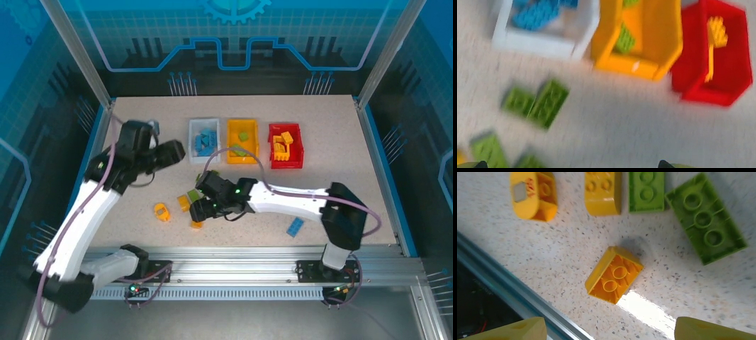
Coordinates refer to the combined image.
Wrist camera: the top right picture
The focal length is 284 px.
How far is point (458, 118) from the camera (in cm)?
33.2
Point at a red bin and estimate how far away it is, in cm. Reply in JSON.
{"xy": [732, 56], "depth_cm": 50.8}
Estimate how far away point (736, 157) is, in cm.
54.2
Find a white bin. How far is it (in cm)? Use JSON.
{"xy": [537, 44], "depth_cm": 35.3}
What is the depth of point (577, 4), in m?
0.38
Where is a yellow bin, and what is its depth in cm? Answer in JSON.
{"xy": [666, 16], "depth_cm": 44.1}
